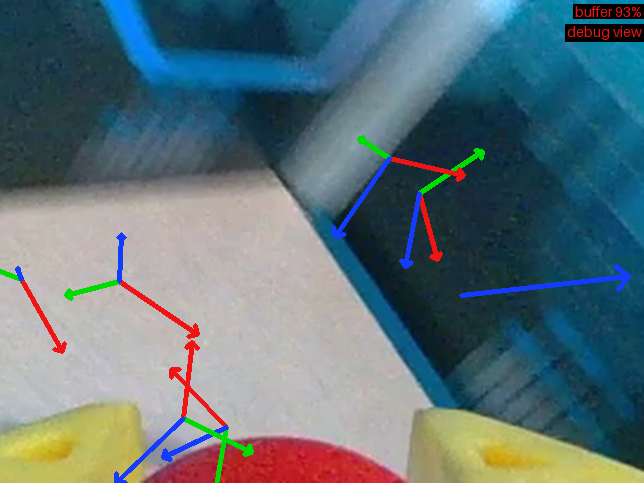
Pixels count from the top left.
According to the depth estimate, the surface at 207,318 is 77.6 cm from the camera.
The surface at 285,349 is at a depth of 80.6 cm.
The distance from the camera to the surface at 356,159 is 93.5 cm.
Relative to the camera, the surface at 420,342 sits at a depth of 92.9 cm.
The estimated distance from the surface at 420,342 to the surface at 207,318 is 24.7 cm.
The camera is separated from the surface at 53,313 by 68.6 cm.
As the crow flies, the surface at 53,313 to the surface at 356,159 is 36.8 cm.
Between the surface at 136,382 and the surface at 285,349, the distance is 15.6 cm.
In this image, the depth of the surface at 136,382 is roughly 69.1 cm.
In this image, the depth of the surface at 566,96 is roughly 79.3 cm.
